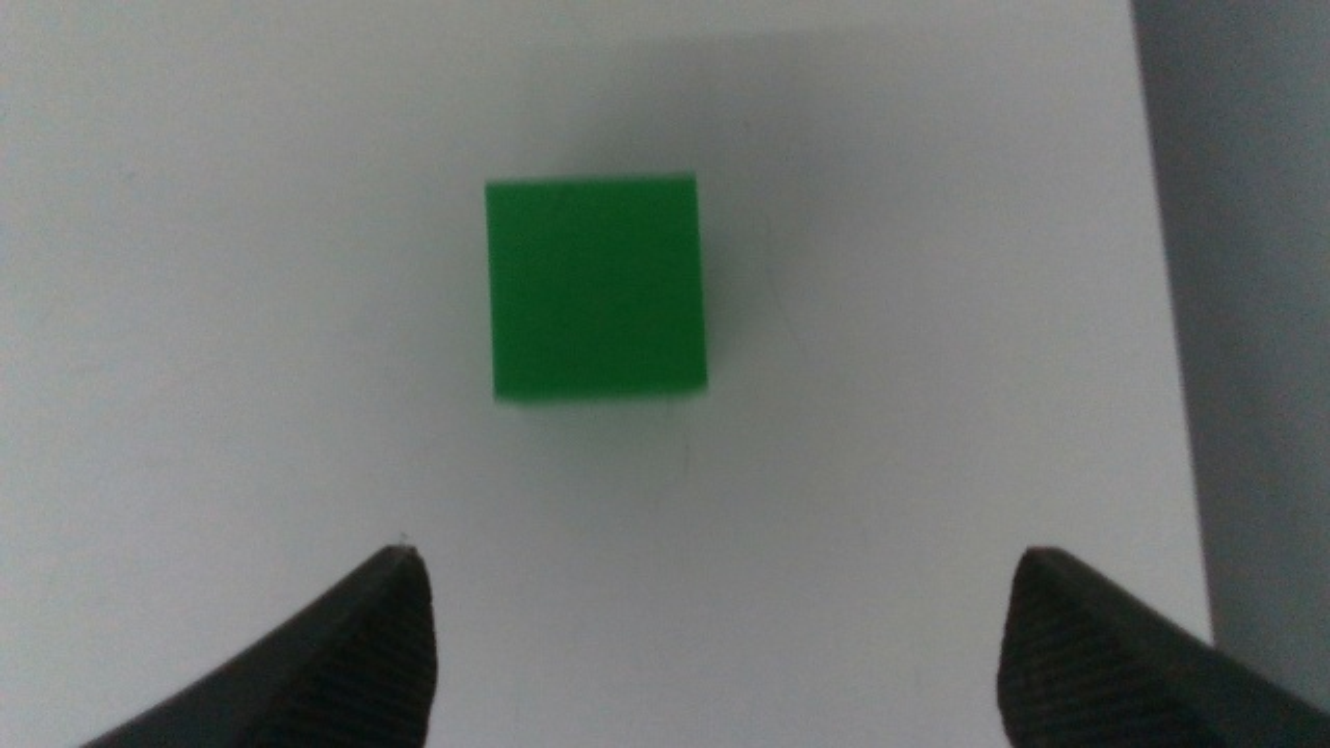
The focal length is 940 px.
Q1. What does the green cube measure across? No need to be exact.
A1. Just about 2 inches.

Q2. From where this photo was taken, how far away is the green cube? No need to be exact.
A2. It's about 9 inches away.

